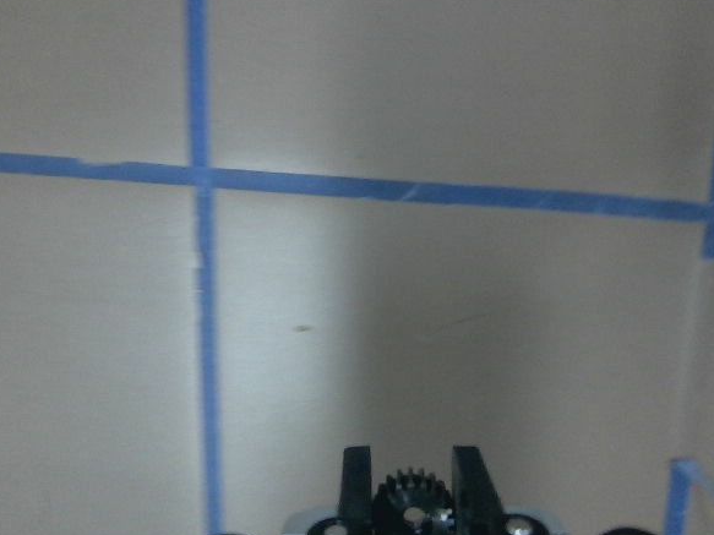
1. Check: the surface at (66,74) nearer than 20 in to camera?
Yes
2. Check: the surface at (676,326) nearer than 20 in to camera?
Yes
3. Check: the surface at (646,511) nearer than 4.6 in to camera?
No
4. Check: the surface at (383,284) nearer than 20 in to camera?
Yes
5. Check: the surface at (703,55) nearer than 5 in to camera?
No
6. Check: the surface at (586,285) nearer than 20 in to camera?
Yes
